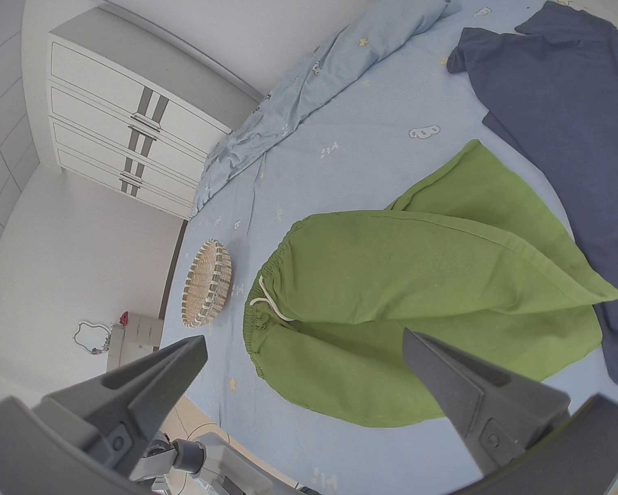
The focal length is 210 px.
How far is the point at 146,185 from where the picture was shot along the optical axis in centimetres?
171.3

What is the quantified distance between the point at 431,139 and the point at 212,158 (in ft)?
3.983

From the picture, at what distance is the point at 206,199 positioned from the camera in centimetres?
110.6

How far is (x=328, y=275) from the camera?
30.4 cm

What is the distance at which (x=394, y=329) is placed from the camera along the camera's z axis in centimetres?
25.1

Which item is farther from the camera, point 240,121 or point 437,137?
point 240,121

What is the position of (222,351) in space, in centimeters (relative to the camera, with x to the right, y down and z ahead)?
(-22.9, 28.4, 51.7)

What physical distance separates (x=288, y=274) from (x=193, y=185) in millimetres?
1848

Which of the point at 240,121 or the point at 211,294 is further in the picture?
the point at 240,121

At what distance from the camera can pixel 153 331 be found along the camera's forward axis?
2532 millimetres

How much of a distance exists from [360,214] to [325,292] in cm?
12.4

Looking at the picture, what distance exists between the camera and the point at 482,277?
16.9 centimetres

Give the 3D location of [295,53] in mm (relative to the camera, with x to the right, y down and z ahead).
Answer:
(-82, -1370, 1151)

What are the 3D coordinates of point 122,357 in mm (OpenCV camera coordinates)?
(-2486, 1533, 2073)

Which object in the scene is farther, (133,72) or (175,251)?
(175,251)

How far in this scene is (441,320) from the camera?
0.711ft

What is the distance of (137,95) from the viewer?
2.933 feet

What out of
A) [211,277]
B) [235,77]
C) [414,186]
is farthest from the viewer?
[235,77]

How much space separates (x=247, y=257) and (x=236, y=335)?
0.209 metres

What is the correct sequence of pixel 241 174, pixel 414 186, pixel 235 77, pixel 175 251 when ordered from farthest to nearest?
pixel 175 251 > pixel 235 77 > pixel 241 174 > pixel 414 186

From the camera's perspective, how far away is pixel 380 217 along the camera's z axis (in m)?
0.273

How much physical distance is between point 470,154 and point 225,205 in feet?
2.805

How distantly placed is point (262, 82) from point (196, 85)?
529mm
